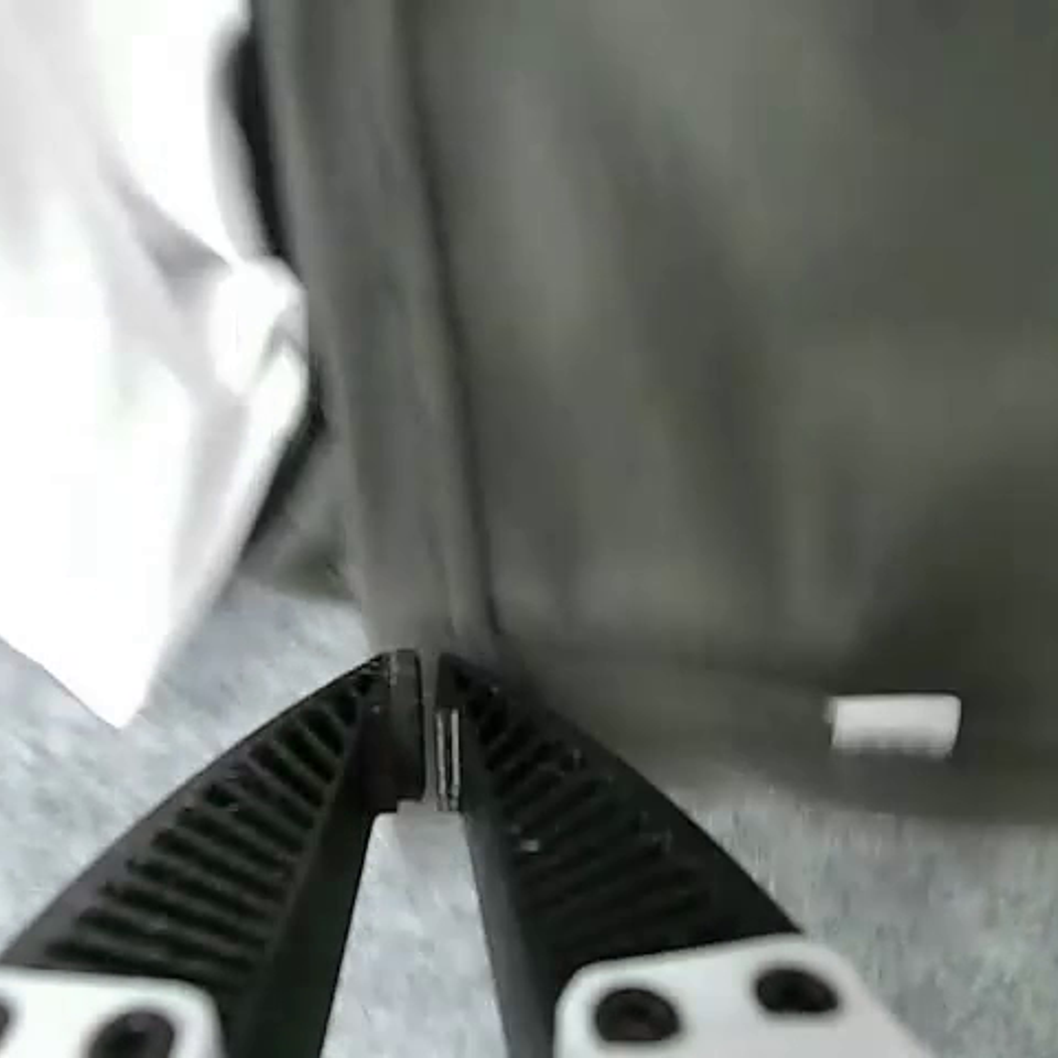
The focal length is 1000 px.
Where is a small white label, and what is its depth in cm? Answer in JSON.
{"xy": [891, 721], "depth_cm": 13.9}
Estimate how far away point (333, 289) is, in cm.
13.0
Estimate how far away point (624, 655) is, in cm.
14.0
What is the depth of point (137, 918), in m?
0.085
